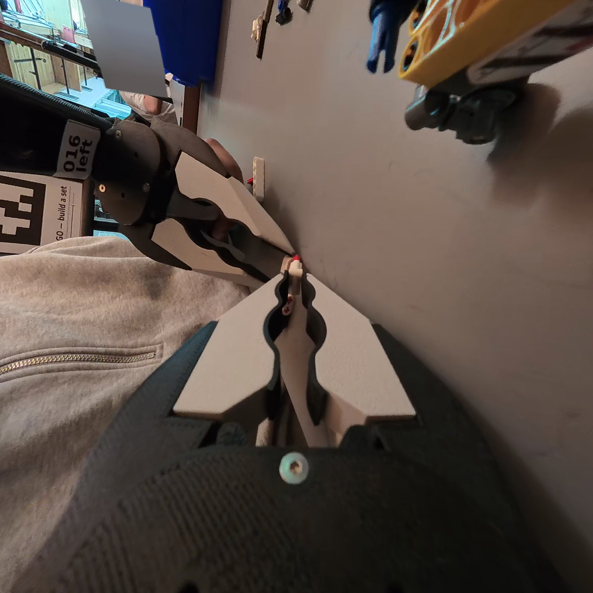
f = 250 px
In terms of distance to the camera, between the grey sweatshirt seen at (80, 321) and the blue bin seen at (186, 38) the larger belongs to the blue bin.
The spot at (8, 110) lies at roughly 12.0 centimetres from the camera.
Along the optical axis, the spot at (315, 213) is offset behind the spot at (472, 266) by 7.6 centimetres.
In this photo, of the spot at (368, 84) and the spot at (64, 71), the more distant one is the spot at (64, 71).
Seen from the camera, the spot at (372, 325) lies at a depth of 9.3 centimetres.
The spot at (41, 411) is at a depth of 17.6 centimetres.
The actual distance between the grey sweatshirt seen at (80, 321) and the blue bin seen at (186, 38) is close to 44.4 centimetres.
